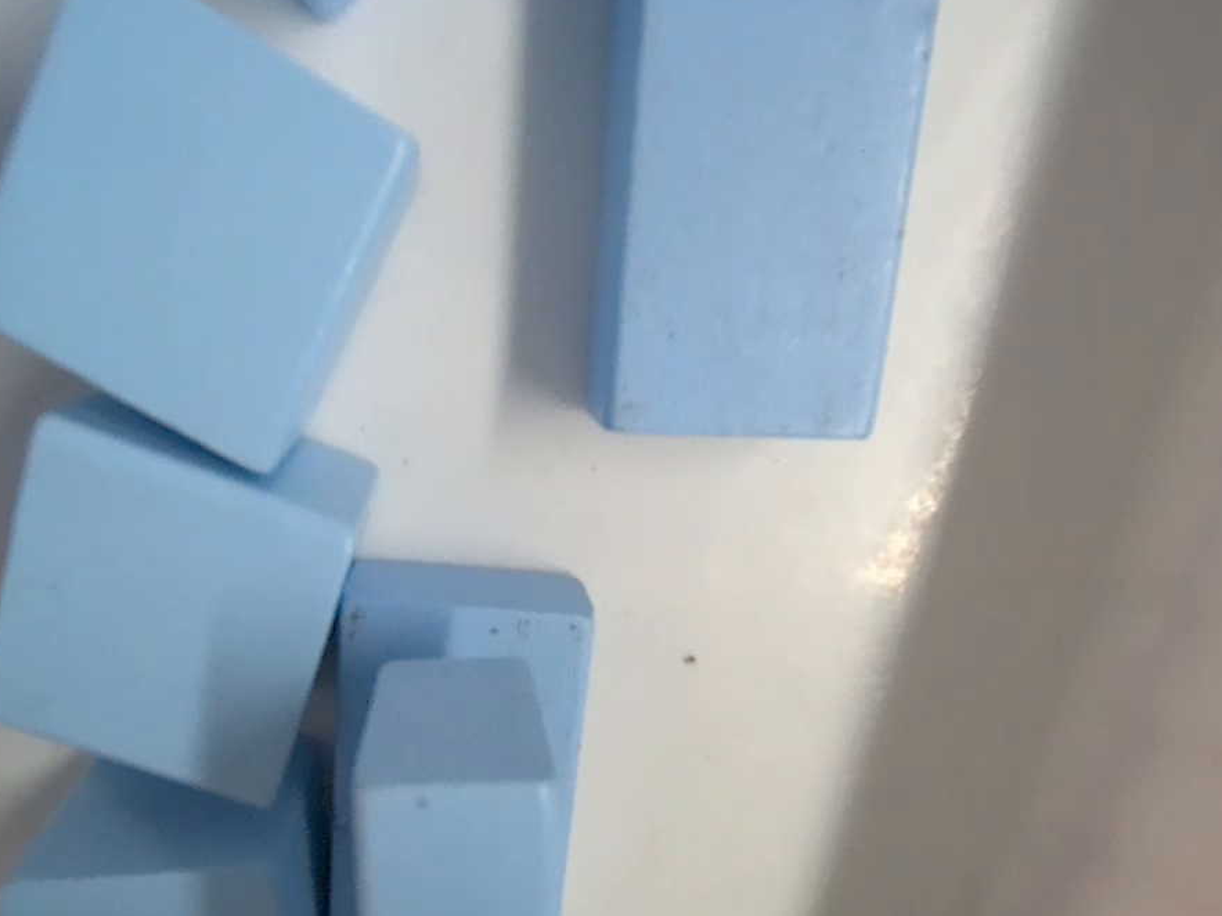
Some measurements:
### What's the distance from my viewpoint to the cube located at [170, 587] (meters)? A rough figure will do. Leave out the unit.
0.09

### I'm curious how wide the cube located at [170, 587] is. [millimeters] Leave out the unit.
30

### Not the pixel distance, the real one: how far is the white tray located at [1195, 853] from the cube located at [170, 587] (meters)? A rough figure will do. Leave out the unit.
0.12

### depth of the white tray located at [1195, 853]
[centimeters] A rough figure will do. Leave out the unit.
11

